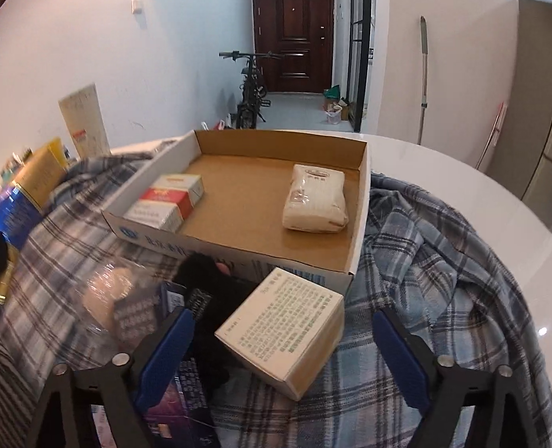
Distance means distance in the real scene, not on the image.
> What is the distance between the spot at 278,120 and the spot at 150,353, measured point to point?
Just about 277.9 cm.
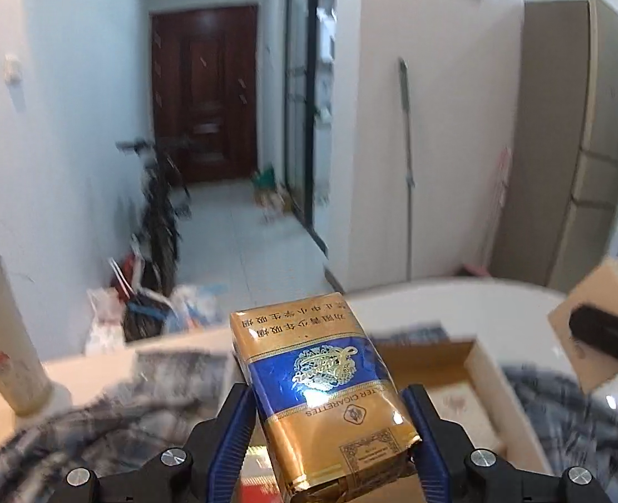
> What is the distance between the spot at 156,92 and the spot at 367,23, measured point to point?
Just about 293.7 cm.
